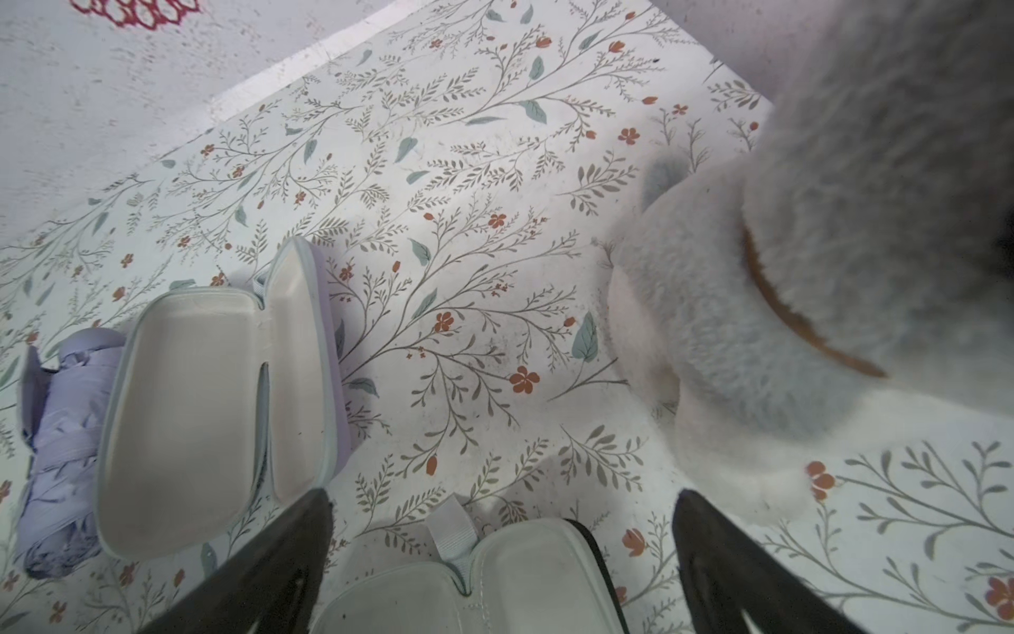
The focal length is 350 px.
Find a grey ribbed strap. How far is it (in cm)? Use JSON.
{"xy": [449, 522], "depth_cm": 21.4}
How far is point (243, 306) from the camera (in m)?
0.310
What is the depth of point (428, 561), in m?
0.214
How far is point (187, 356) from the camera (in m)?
0.279
